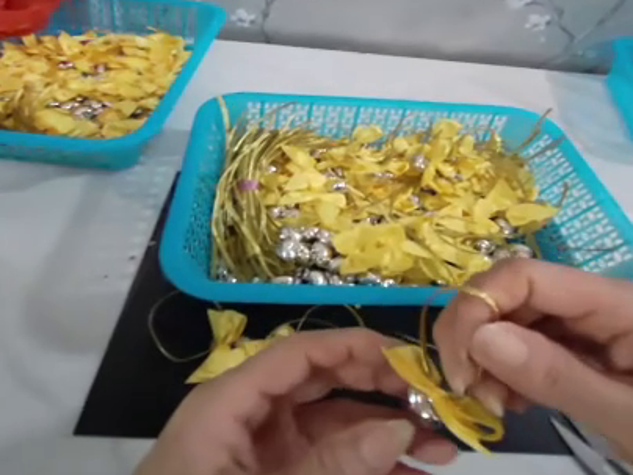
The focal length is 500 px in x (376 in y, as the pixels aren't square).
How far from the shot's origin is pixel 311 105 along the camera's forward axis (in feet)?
1.21

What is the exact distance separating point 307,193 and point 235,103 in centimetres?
10.6

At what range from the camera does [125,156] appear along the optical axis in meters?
0.36

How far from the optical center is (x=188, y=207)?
0.29 metres

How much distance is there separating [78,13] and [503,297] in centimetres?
53.1

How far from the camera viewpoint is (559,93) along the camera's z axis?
528 millimetres

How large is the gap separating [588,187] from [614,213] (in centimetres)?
2.8

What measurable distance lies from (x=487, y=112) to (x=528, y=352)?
287 millimetres

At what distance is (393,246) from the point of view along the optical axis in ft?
1.10

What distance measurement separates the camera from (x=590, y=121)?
0.50 m

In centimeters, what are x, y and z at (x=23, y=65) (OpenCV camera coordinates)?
(-26.3, -19.7, 40.9)

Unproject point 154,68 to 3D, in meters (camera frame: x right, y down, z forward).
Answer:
(-0.155, -0.205, 0.433)

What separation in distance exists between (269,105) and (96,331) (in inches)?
8.70

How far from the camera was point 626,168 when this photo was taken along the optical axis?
456 mm

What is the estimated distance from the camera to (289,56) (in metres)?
0.50

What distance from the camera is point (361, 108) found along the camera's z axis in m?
0.38

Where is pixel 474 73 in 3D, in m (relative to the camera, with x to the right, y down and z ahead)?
(0.185, -0.246, 0.537)
